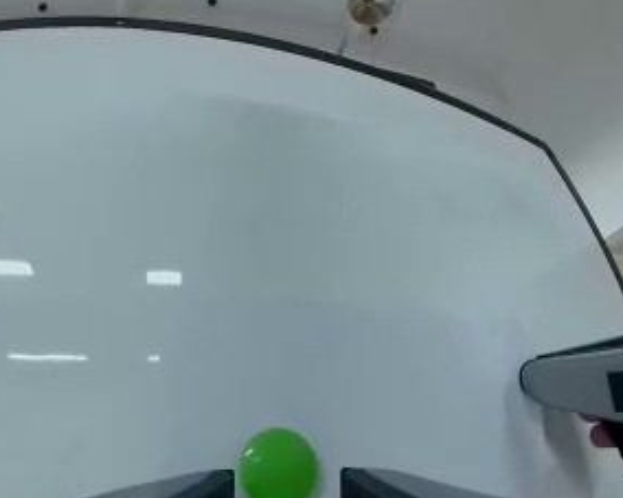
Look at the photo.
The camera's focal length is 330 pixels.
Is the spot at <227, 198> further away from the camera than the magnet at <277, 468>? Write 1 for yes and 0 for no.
1
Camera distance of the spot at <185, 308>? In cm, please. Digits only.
12.9
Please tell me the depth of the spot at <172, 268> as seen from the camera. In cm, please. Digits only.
13.6
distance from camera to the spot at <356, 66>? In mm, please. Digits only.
316
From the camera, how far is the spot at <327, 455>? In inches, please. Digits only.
4.5
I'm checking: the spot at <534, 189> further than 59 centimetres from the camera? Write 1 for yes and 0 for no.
0
